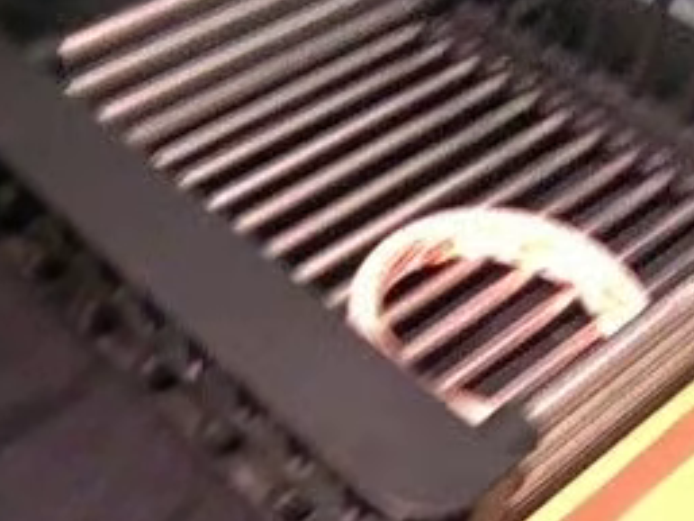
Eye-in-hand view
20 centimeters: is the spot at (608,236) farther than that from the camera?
Yep.
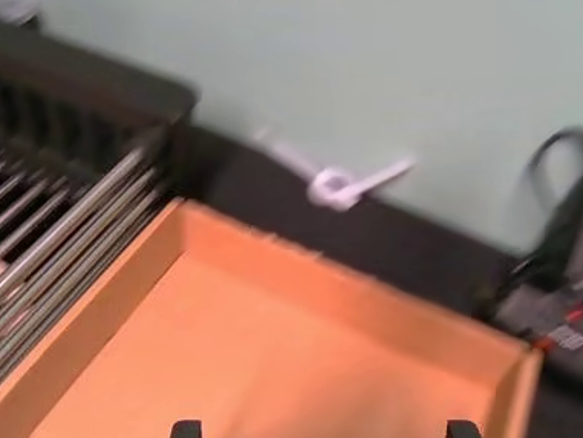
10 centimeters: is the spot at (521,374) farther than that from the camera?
Yep.
